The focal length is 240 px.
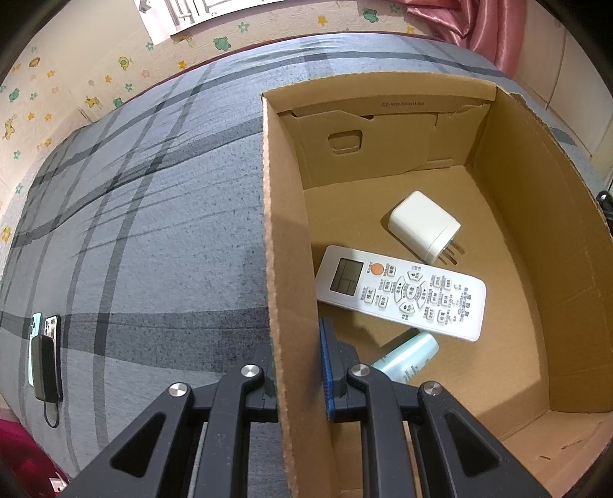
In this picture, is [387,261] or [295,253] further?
[387,261]

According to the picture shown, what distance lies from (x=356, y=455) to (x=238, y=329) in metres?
0.139

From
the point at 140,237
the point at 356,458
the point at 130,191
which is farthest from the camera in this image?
the point at 130,191

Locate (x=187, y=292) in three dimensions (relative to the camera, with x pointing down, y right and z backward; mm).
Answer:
(26, -111, -208)

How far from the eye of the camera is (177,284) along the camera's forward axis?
0.701ft

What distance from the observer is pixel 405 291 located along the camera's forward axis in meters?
0.154

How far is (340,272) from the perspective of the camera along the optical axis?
0.176 metres

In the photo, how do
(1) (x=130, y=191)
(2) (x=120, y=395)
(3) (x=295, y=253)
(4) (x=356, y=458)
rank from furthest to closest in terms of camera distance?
(1) (x=130, y=191), (2) (x=120, y=395), (4) (x=356, y=458), (3) (x=295, y=253)

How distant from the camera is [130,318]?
205 millimetres

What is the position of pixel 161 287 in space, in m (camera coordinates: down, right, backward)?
(0.023, -0.147, -0.215)

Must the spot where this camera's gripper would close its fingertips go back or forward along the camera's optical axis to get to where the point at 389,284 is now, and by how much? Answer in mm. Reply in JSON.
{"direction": "forward", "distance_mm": 29}

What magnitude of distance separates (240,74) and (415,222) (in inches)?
21.72

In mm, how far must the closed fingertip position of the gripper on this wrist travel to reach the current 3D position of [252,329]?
68

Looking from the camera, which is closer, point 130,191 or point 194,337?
point 194,337

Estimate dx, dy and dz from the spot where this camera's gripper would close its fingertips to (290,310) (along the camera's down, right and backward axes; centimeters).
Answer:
(-1.8, -0.4, 4.5)

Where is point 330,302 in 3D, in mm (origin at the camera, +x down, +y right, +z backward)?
(27, 20, -170)

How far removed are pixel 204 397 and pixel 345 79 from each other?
20.1 centimetres

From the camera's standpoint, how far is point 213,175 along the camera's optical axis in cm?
27.3

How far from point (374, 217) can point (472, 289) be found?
0.107 metres

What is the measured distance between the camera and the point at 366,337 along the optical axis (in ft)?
0.545

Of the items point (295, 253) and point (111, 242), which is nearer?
point (295, 253)

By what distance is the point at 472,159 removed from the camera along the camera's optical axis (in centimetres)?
19.8

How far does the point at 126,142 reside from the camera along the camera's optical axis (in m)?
0.404

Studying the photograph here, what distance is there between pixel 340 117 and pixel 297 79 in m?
0.319

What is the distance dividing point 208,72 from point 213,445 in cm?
77.3

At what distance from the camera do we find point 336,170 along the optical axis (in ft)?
0.698

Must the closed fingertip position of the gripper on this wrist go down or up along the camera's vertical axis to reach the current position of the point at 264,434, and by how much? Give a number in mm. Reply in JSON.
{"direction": "down", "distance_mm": 92}
